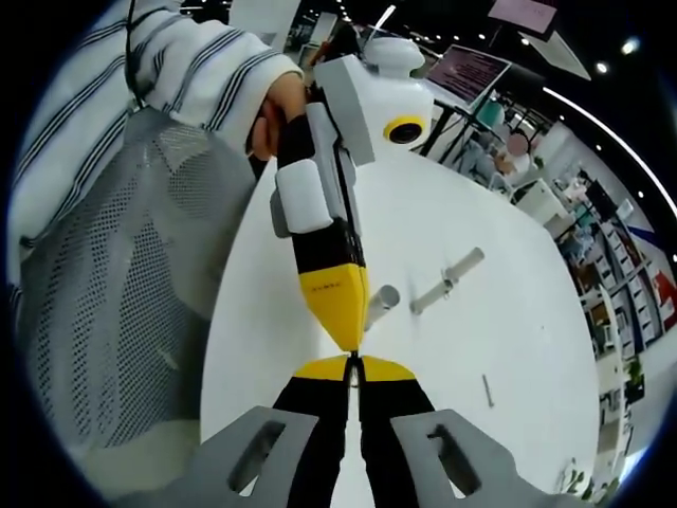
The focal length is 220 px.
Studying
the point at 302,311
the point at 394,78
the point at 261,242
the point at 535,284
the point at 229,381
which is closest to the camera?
the point at 394,78

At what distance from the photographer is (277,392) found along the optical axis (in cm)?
16.1

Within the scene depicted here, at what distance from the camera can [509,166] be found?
161.2cm

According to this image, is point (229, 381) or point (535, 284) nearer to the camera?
point (229, 381)

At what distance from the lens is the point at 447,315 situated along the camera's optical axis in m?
0.27

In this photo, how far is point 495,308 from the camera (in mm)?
312

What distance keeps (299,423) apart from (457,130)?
7.101ft

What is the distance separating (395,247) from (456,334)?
0.481 ft

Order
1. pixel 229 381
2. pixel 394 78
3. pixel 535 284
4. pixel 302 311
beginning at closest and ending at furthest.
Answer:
pixel 394 78, pixel 229 381, pixel 302 311, pixel 535 284

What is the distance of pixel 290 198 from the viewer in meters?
0.09

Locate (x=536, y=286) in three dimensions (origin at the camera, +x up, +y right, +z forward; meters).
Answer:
(-0.070, 0.475, 0.418)

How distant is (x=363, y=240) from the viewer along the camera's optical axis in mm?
293

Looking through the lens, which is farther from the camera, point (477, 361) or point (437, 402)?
point (477, 361)

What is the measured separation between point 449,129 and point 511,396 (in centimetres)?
203.0

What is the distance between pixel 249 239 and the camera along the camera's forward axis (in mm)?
235

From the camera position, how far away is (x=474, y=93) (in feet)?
1.48

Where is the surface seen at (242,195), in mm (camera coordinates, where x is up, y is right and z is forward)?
(85, -141, 267)

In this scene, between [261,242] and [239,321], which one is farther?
[261,242]

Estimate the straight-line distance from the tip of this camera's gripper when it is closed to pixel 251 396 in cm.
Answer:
10.5

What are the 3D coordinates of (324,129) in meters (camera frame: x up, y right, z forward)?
(0.066, -0.013, 0.101)

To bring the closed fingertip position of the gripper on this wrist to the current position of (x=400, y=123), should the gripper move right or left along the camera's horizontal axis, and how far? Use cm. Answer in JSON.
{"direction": "right", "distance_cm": 2.7}

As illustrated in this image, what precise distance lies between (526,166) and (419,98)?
7.801 feet

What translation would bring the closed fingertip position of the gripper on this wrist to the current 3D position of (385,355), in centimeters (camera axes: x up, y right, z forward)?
(-3.7, 3.3, 8.8)

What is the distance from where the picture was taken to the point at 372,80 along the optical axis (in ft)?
0.30

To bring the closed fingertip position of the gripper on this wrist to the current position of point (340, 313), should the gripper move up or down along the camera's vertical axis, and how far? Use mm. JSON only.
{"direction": "up", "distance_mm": 36}

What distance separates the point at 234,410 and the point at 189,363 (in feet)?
0.20

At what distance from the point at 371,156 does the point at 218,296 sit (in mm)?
185
